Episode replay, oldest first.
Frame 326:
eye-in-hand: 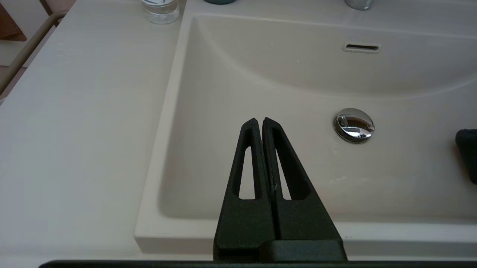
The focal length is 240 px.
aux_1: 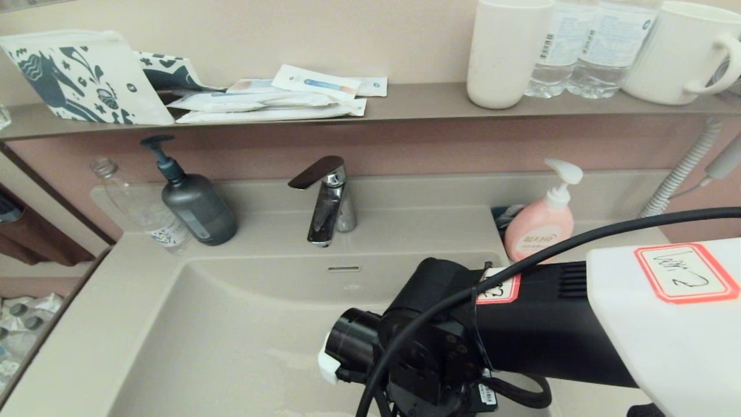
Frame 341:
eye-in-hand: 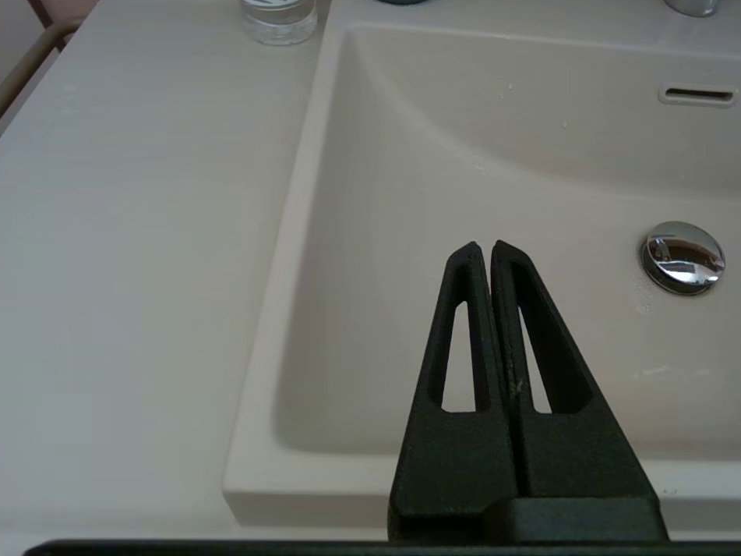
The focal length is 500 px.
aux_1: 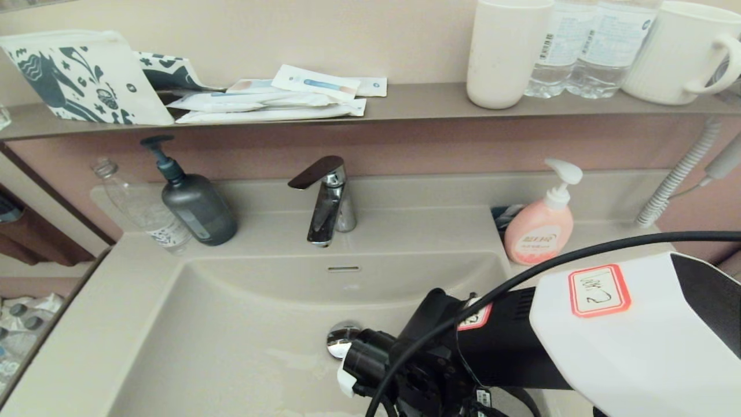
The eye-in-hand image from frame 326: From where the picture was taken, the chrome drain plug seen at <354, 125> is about 16.9 inches away.
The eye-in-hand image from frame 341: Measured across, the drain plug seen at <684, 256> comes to 2.7 inches.
